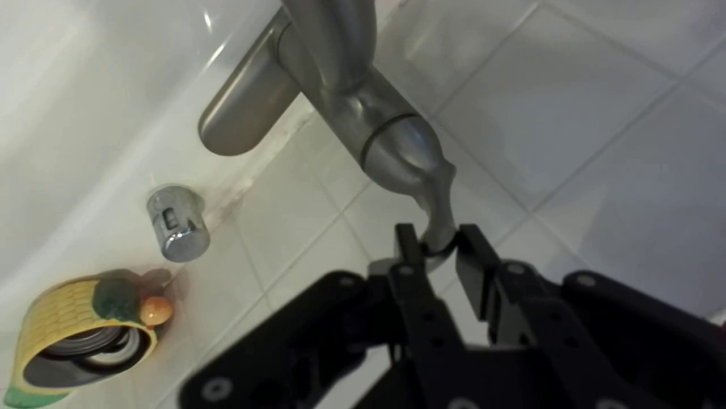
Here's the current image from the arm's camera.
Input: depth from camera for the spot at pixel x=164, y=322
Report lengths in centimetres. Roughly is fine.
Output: The spot at pixel x=164, y=322 sits about 48 centimetres away.
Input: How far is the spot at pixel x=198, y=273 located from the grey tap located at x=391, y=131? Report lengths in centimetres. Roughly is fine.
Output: It comes to 32 centimetres.
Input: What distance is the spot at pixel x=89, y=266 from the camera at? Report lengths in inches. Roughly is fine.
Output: Close to 17 inches.
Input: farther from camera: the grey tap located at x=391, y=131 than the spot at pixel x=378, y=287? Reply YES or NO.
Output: YES
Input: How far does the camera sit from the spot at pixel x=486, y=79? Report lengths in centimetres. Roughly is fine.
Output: Depth: 31 centimetres.
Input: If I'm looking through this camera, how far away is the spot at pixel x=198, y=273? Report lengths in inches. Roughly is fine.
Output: Somewhere near 18 inches.
